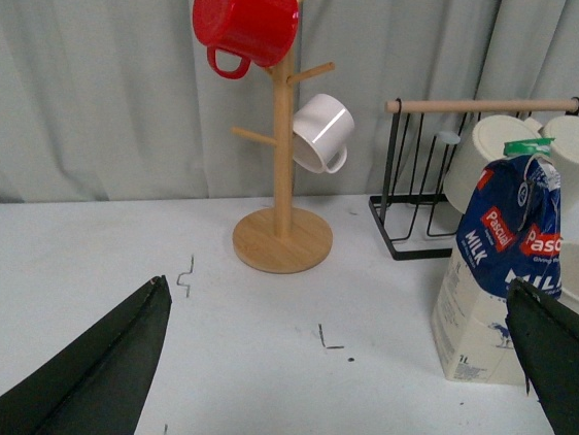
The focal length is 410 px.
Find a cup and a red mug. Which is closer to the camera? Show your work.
Cup: at (325, 125), depth: about 46.0 cm
Red mug: at (244, 14), depth: about 32.9 cm
Depths: 32.9 < 46.0
Closer: red mug
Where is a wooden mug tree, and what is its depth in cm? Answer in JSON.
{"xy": [283, 238], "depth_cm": 51.1}
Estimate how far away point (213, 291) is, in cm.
45.3
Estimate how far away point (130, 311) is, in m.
0.083
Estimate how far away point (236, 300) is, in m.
0.441
